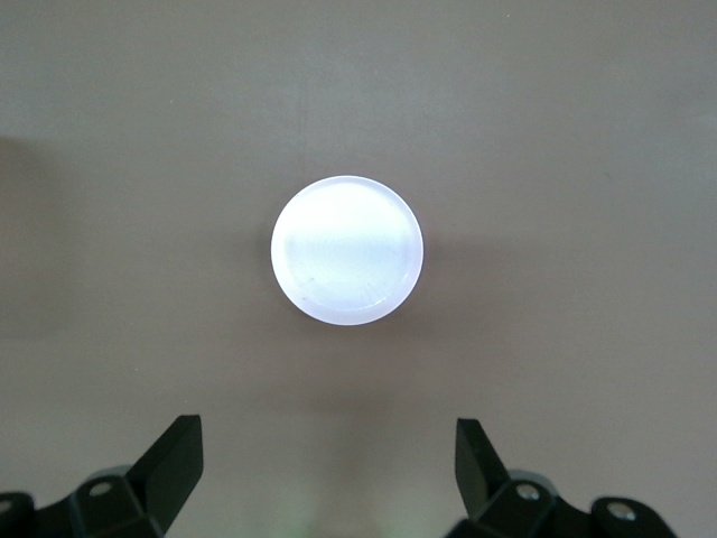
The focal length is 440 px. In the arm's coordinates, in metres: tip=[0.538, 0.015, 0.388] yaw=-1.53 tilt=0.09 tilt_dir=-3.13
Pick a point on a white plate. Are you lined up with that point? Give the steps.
White plate: pixel (347, 241)
Spot straight below the gripper: (350, 255)
Gap right in the picture ≈ -0.002 m
Gap up in the picture ≈ 0.018 m
Picture right, in the arm's axes = (cos(yaw), sin(yaw)) = (cos(-1.53), sin(-1.53)) = (0.041, -0.999)
Picture up, in the arm's axes = (-sin(yaw), cos(yaw)) = (0.999, 0.041)
Move = gap right · picture right + gap up · picture up = -0.002 · (0.041, -0.999) + 0.018 · (0.999, 0.041) = (0.018, 0.003) m
New position = tip + move = (0.538, 0.015) + (0.018, 0.003) = (0.556, 0.018) m
Distance to move = √(0.018² + 0.003²) = 0.018 m
Lined up (within 0.02 m)? 0.018 < 0.02, so yes
